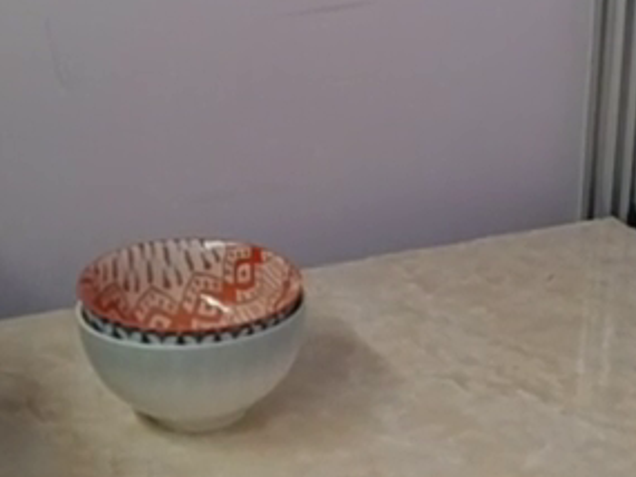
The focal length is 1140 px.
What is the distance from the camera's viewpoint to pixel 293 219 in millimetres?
856

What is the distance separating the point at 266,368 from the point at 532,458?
5.56 inches

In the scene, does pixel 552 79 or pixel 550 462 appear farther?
pixel 552 79

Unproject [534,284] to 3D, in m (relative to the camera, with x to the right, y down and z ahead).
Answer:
(0.150, 0.032, 0.778)

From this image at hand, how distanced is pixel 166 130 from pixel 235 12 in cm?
9.5

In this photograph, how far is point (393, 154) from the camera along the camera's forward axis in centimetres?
87.2

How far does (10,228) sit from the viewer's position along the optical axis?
0.773 meters

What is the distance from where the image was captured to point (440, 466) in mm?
558

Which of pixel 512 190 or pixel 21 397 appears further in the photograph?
pixel 512 190

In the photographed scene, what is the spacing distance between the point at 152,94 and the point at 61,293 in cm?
15.5

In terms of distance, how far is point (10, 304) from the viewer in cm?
79.0

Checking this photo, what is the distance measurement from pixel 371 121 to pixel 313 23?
9.1 cm

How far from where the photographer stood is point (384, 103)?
854 mm

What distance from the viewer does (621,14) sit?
35.12 inches

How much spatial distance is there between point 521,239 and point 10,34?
15.83 inches

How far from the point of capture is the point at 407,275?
79.7 centimetres

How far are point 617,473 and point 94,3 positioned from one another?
450mm

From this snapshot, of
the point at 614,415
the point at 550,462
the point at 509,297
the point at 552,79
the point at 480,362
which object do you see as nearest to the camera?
the point at 550,462

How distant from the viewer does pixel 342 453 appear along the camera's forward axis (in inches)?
22.55

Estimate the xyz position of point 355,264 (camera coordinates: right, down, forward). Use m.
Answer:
(0.027, 0.018, 0.818)

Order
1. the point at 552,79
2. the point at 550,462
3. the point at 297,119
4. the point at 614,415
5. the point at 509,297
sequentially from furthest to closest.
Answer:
the point at 552,79, the point at 297,119, the point at 509,297, the point at 614,415, the point at 550,462

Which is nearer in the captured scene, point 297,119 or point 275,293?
point 275,293

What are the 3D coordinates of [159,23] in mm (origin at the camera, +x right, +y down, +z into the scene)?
(-108, -146, 767)
